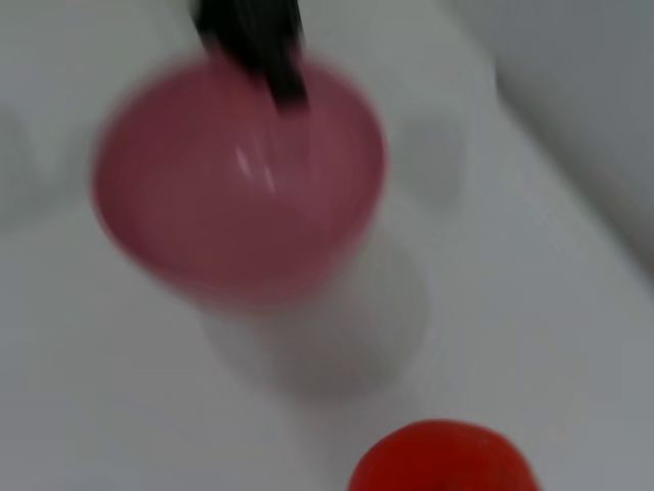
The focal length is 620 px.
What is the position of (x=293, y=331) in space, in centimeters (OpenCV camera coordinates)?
(-2.5, 5.2, 37.7)

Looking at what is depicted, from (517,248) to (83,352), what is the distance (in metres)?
0.292

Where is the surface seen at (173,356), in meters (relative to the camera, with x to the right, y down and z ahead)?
(-0.093, 0.063, 0.360)

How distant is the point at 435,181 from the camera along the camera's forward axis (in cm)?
46.5

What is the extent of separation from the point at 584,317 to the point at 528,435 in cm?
10.0

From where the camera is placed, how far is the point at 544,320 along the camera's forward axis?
1.337 feet

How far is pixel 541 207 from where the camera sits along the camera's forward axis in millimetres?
467

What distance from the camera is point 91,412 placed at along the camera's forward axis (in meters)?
0.336

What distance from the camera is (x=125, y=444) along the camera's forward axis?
0.328 m

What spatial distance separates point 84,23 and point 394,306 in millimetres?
355

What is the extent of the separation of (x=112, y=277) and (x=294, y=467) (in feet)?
0.529

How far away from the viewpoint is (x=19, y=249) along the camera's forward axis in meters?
0.389

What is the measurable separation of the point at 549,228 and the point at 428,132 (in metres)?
0.119

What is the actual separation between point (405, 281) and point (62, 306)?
0.695ft

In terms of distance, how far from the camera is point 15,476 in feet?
1.024

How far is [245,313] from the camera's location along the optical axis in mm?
372

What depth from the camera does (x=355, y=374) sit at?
1.200ft

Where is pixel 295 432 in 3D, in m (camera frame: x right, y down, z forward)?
(-0.021, 0.102, 0.342)

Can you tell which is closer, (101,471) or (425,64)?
(101,471)

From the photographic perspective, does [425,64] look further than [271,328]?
Yes
